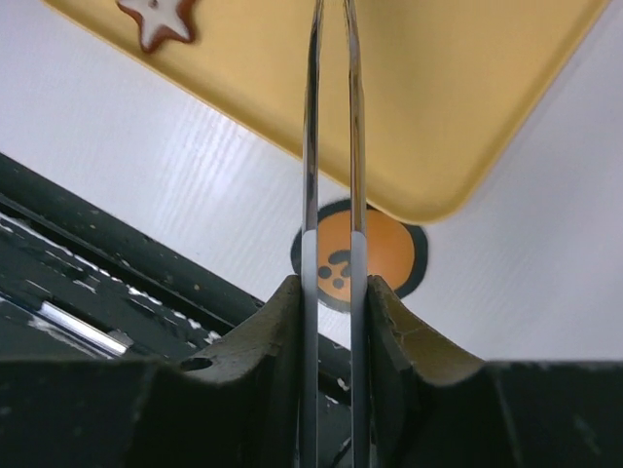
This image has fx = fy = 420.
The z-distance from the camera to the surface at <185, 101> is 274 millimeters.
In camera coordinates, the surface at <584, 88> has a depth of 237 millimeters.
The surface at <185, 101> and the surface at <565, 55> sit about 229 millimeters from each other.
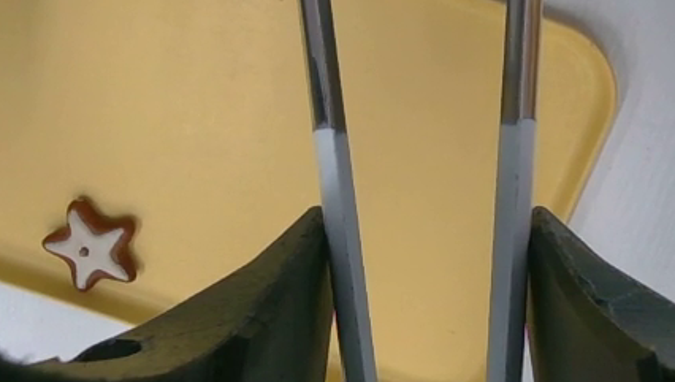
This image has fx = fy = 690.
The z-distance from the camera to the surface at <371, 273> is 354 millimeters.
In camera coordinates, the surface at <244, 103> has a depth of 330 millimeters.
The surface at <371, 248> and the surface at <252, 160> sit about 72 millimeters from each other.
